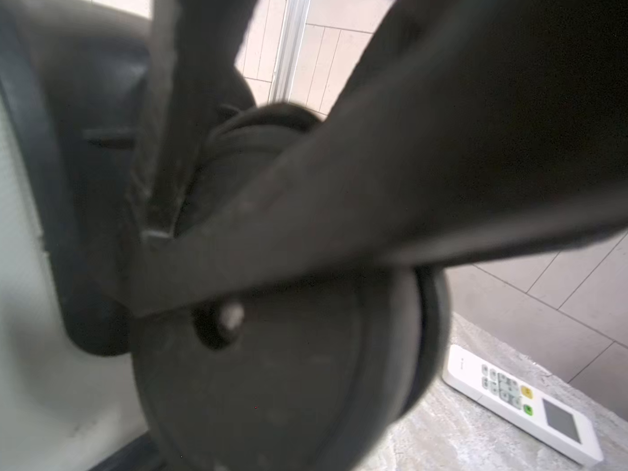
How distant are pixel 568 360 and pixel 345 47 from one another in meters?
0.577

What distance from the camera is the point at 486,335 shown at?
43.7cm

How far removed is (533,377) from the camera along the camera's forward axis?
391 millimetres

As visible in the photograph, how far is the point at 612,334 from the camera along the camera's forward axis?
42.5 centimetres

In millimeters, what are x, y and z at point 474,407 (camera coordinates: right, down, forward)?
(157, 163, 322)

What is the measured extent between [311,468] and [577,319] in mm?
524

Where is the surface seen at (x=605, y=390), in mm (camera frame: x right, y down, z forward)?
(354, 182, 429)

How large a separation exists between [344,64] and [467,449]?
23.22 inches

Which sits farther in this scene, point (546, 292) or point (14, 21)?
point (546, 292)

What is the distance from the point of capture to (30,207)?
0.045 metres

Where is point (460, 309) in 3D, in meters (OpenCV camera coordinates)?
(0.221, 0.110, 0.507)

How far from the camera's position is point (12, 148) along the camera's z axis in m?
0.038

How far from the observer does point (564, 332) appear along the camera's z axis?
44.8 centimetres

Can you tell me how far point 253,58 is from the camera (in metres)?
0.605

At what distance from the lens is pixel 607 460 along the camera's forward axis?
322mm

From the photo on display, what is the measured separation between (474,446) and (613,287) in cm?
27.0

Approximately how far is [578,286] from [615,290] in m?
0.029

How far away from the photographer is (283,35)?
62.7 centimetres

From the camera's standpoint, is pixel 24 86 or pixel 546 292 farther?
pixel 546 292

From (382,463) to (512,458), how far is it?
130mm
